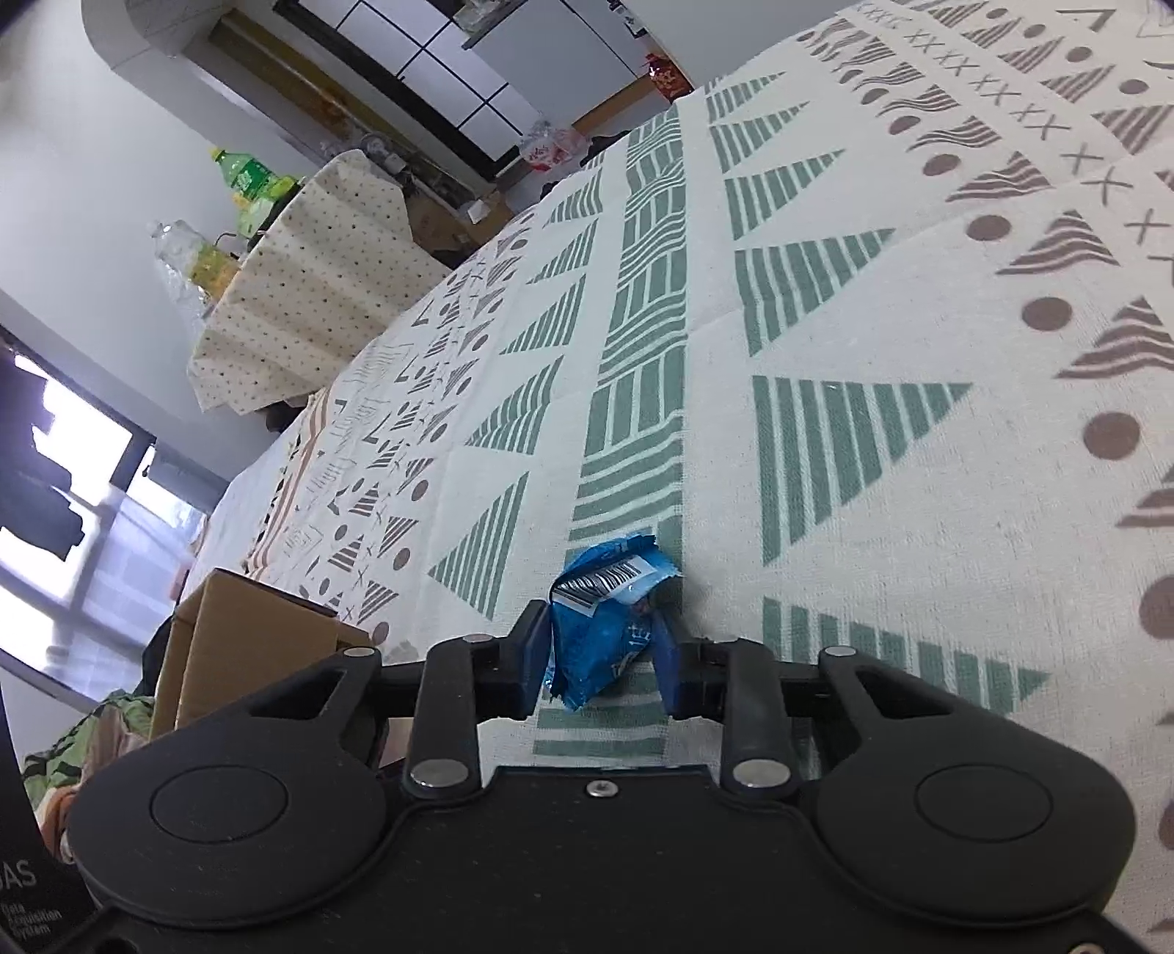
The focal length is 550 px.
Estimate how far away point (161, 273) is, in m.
1.33
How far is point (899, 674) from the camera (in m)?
0.08
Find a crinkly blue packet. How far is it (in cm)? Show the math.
Location: (605, 624)
Edge pixels: (560, 575), (640, 653)
Size in the image = √((640 - 560)² + (653 - 575)²) = 112 px
Real size ≈ 2.8 cm
Distance = focal length × real size / size in the image = 550 × 2.8 / 112 = 13.8 cm
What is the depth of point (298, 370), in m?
0.82
